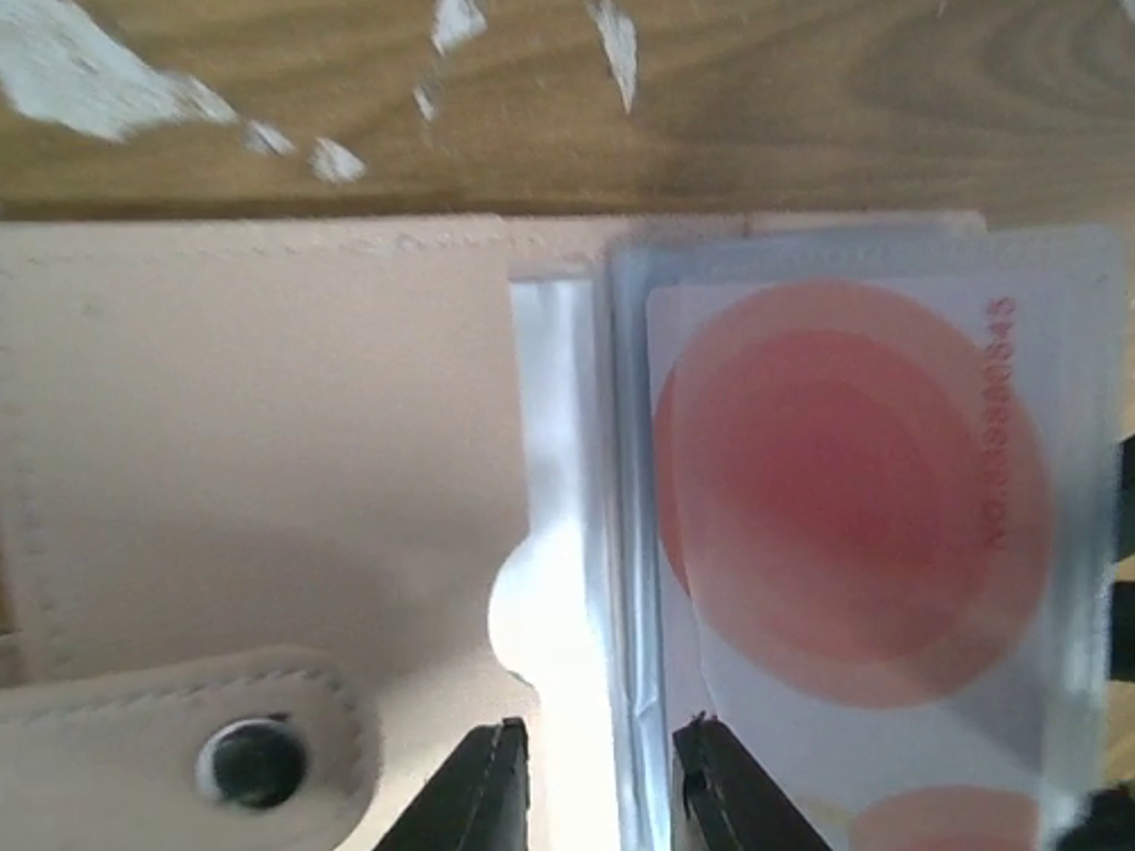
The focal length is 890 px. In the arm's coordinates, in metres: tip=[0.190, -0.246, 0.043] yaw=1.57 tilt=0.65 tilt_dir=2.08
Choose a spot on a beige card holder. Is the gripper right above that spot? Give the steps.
Beige card holder: pixel (247, 430)
Where the gripper would land: (474, 687)
Gap right in the picture ≈ -0.027 m
Gap up in the picture ≈ 0.037 m
Picture right, in the arm's axes = (cos(yaw), sin(yaw)) = (cos(1.57), sin(1.57)) = (0.001, 1.000)
Picture up, in the arm's axes = (-sin(yaw), cos(yaw)) = (-1.000, 0.001)
Move = gap right × picture right + gap up × picture up = -0.027 × (0.001, 1.000) + 0.037 × (-1.000, 0.001) = (-0.037, -0.027) m
Target = tip + move = (0.190, -0.246) + (-0.037, -0.027) = (0.153, -0.273) m
Length of the move = √((-0.037)² + (-0.027)²) = 0.046 m
Lined up (within 0.02 m)? 0.046 ≥ 0.02, so no
